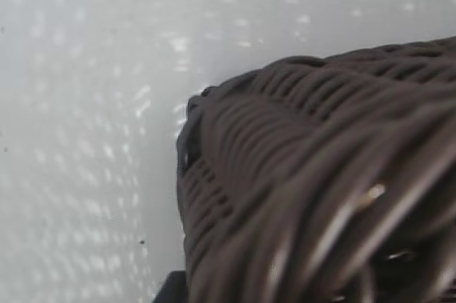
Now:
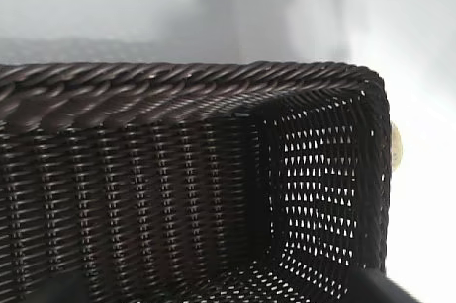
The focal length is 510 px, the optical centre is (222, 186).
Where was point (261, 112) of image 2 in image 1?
out of view
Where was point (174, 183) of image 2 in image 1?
out of view
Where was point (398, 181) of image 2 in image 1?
out of view
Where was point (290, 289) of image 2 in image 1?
out of view
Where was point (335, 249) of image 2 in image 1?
out of view
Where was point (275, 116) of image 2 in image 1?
out of view
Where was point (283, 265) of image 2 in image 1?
out of view
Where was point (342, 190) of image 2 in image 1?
out of view
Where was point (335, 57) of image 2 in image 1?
out of view
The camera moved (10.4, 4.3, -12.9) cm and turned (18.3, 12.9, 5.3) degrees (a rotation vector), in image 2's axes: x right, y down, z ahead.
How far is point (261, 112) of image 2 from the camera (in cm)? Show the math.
Same point in image 1: out of view, so can't triangulate
Depth by eye: about 33.9 cm
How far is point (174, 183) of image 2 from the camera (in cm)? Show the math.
Same point in image 1: out of view, so can't triangulate
Depth by eye: about 31.8 cm
